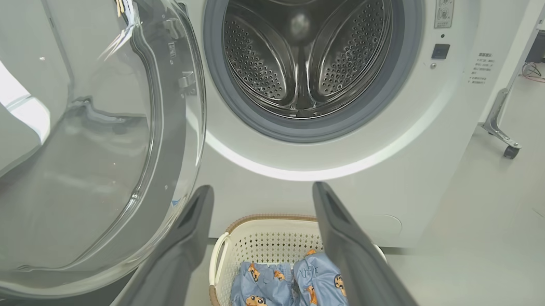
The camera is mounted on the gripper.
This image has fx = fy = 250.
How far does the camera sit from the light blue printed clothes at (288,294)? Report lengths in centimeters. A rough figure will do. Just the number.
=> 45
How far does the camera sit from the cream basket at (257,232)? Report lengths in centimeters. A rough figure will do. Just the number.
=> 55
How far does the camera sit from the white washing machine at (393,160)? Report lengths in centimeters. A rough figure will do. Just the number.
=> 48
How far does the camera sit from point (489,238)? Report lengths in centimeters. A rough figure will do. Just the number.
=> 68
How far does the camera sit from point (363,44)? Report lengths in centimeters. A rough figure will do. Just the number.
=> 43
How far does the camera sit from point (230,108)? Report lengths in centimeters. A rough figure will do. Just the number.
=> 46
